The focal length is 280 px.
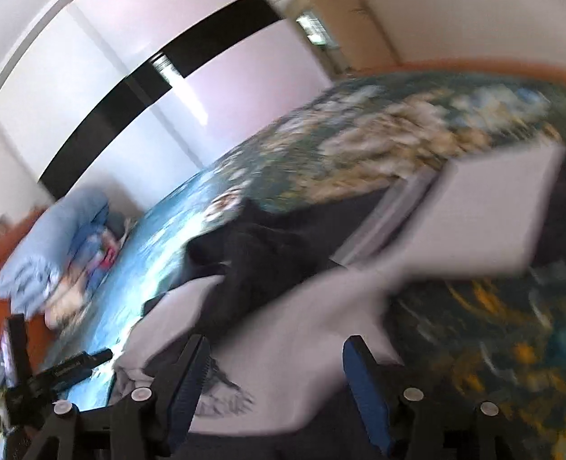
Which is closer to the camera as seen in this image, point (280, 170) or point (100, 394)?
point (100, 394)

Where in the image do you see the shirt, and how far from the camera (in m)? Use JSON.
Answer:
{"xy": [274, 275], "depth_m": 0.309}

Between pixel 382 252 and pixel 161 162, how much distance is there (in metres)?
1.842

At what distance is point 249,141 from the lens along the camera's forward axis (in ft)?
4.644

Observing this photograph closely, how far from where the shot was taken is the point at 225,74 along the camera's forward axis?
158.3 centimetres

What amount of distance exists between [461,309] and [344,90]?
1189 millimetres

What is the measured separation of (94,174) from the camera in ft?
5.462

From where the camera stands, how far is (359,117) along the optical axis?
2.211 feet

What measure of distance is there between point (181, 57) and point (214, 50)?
0.718 ft

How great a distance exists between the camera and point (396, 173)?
366 mm

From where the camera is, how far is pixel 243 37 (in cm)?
148.5

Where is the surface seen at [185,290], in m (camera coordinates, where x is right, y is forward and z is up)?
(-0.144, 0.386, -0.087)

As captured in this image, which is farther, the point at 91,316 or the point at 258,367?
the point at 91,316

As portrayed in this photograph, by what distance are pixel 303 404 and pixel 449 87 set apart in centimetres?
68.6

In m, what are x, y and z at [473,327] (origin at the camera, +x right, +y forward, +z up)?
(0.132, 0.148, -0.061)

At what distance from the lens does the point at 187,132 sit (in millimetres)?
1701

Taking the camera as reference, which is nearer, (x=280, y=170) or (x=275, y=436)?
(x=275, y=436)

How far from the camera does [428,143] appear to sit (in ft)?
1.235
